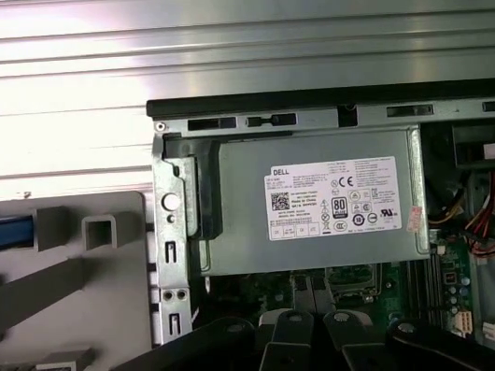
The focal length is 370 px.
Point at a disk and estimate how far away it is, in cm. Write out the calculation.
Position in the image: (9, 231)
Endpoints: (9, 218), (12, 248)
Size in pixels = sqrt((12 - 9)^2 + (248 - 218)^2) = 30 px
Physical size: about 2.5 cm
Distance = focal length * physical size / size in pixels = 370 * 2.5 / 30 = 30.8 cm
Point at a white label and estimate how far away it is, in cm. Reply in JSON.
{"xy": [334, 198], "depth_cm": 21.5}
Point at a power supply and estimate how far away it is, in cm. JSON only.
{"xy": [241, 241], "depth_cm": 21.2}
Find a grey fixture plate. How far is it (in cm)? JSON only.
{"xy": [91, 296], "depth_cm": 35.8}
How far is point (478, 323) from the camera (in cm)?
35.5
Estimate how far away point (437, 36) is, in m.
0.384
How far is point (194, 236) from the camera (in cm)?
20.2
